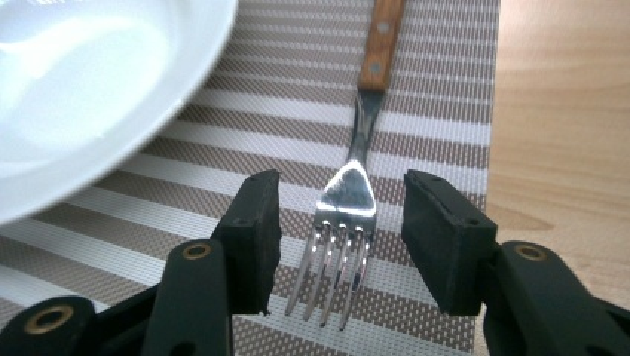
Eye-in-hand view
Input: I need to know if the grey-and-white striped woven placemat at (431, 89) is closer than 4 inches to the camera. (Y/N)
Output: N
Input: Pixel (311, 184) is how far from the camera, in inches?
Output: Around 5.5 inches
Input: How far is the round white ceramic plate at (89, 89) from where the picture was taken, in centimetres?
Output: Around 18.3 centimetres
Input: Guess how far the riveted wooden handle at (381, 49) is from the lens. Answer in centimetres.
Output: Around 15.6 centimetres
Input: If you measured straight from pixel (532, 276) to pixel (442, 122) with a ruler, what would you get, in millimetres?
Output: Around 97 millimetres
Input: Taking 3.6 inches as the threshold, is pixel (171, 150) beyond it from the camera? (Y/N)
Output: Y
